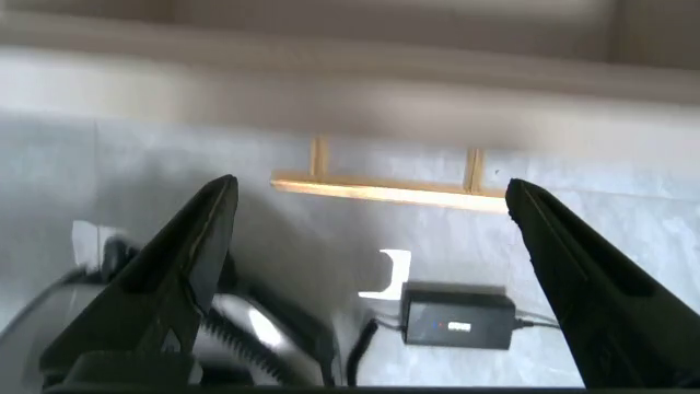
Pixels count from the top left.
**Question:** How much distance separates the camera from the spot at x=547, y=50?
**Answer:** I'd estimate 0.28 meters.

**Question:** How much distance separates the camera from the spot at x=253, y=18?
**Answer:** I'd estimate 0.28 meters.

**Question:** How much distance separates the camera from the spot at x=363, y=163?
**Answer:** I'd estimate 0.31 meters.

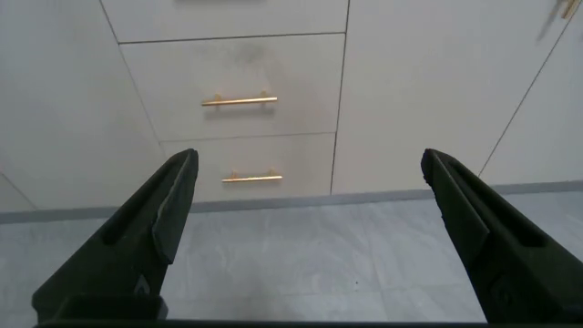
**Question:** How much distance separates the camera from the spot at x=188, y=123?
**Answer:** I'd estimate 0.68 meters.

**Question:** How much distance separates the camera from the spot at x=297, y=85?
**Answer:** I'd estimate 0.63 meters.

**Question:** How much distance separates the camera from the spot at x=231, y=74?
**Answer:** I'd estimate 0.61 meters.

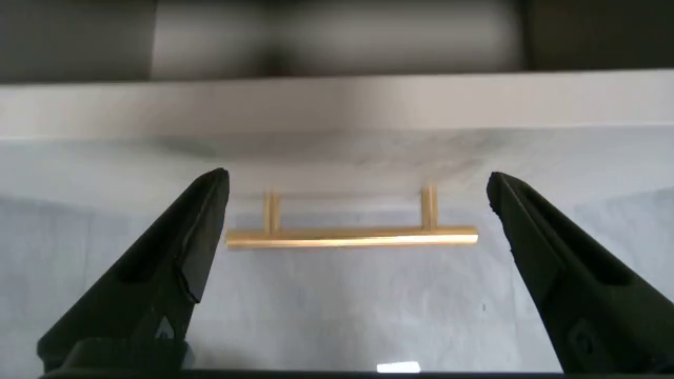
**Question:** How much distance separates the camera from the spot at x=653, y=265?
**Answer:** I'd estimate 0.62 meters.

